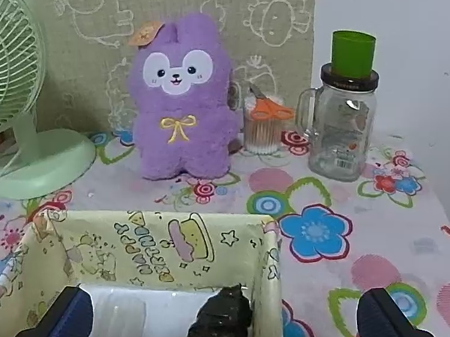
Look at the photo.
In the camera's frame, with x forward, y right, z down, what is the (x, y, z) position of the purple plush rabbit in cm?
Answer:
44.7, -5.3, -11.6
